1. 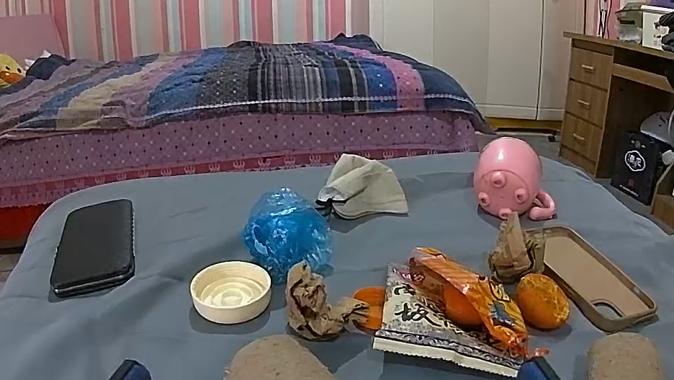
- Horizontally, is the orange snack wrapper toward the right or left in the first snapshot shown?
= right
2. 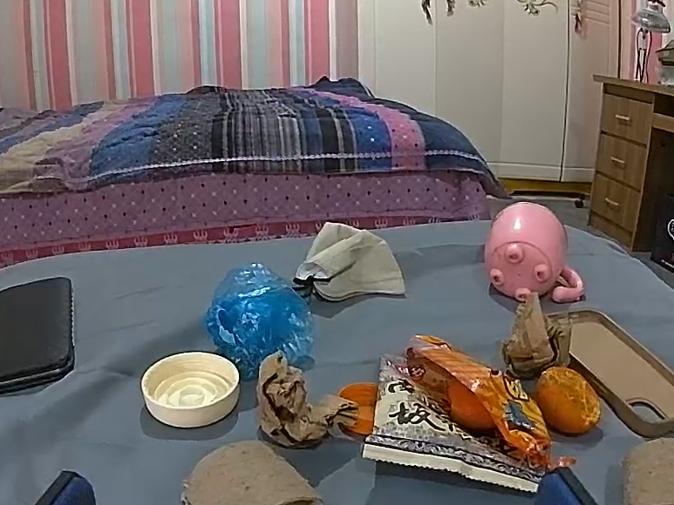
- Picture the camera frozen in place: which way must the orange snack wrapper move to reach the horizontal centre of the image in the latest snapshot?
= left
